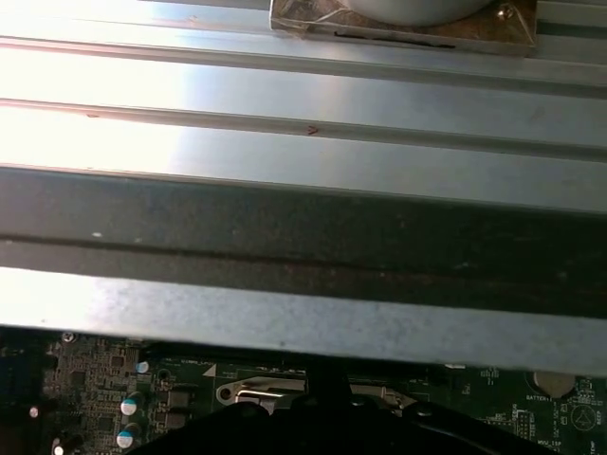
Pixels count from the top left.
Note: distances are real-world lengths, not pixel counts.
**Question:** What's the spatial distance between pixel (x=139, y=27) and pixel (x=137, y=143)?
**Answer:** 0.075 meters

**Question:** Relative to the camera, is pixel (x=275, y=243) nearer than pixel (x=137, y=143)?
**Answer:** yes

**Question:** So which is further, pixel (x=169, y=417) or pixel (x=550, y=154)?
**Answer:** pixel (x=550, y=154)

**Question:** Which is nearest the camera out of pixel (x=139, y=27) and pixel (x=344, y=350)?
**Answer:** pixel (x=344, y=350)

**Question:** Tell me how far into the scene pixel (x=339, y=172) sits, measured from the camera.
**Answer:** 0.224 meters

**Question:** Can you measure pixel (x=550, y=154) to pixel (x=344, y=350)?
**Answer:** 0.239 meters

